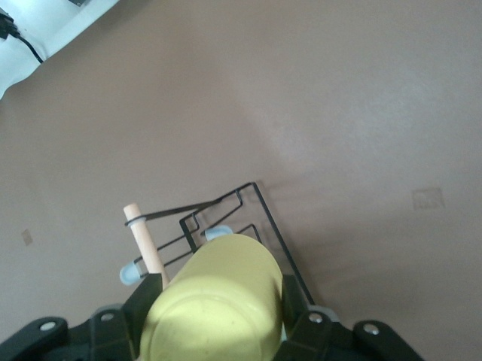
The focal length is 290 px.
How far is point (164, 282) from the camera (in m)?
0.250
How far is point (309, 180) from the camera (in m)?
0.375
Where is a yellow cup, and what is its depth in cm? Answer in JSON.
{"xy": [218, 311], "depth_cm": 11.5}
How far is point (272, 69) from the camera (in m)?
0.386
